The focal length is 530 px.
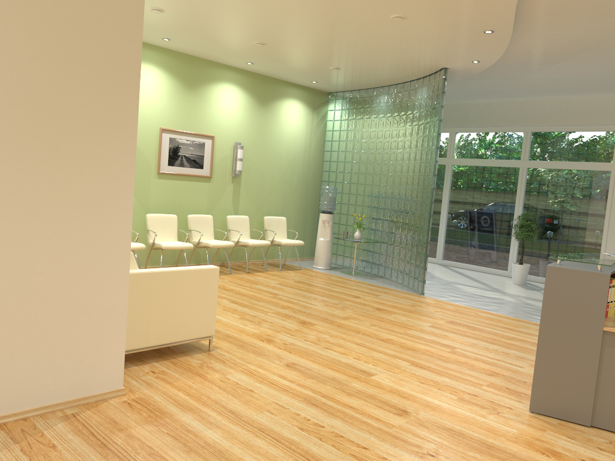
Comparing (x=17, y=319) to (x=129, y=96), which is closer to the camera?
(x=17, y=319)

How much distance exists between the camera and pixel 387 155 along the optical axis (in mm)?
9328

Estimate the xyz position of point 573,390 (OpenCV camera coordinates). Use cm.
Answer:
(186, 112, 371)

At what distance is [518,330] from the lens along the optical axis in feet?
20.7

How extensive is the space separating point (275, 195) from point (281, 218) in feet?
1.54

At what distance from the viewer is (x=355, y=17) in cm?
579

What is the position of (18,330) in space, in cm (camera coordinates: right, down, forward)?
(-166, 57, 305)

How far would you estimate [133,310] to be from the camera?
402 centimetres

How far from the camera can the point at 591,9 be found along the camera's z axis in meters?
5.38

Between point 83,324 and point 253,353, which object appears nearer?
point 83,324

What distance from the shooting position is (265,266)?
8.99 meters

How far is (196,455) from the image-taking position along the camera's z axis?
2872 mm

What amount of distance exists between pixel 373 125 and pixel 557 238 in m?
4.11

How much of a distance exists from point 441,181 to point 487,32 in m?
6.08

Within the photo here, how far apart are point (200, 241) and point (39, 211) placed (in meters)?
5.17

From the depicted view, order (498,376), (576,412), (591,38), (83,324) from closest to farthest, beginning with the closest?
1. (83,324)
2. (576,412)
3. (498,376)
4. (591,38)

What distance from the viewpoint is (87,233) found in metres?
3.27

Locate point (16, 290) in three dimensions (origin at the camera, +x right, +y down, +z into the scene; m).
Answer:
(-1.65, 0.34, 3.02)

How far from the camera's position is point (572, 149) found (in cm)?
989

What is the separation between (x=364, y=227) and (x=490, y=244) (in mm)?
3007

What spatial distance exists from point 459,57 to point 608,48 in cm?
179

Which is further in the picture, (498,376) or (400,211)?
(400,211)

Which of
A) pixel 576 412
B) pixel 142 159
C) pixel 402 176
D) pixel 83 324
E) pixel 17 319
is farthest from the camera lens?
pixel 402 176
